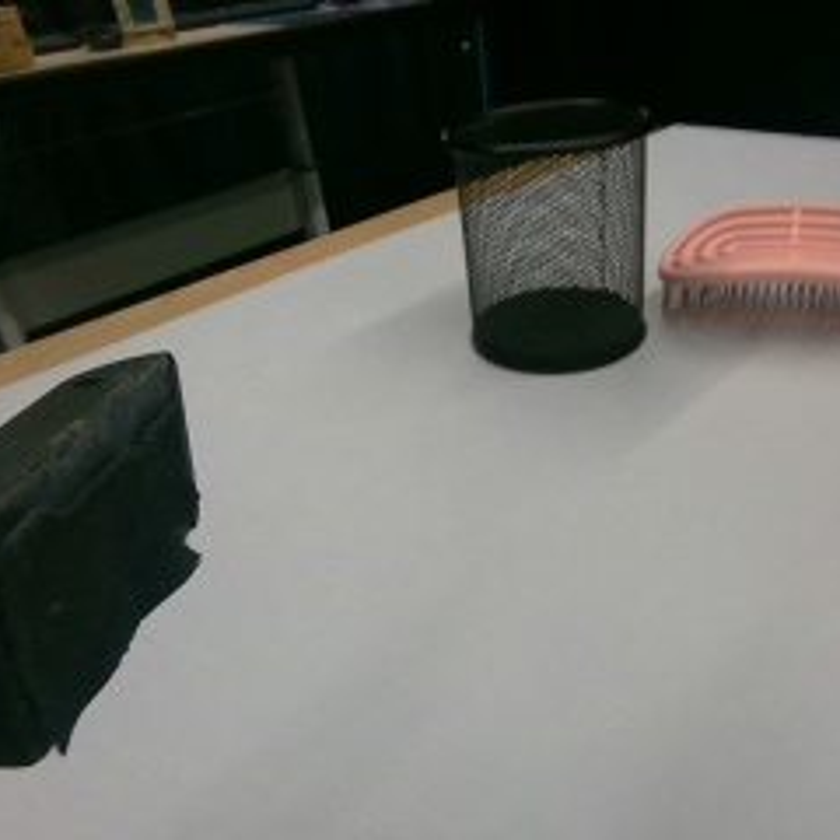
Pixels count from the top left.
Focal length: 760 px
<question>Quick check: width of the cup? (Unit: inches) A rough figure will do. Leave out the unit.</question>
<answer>3</answer>
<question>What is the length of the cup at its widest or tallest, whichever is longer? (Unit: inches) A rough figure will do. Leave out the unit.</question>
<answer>5</answer>
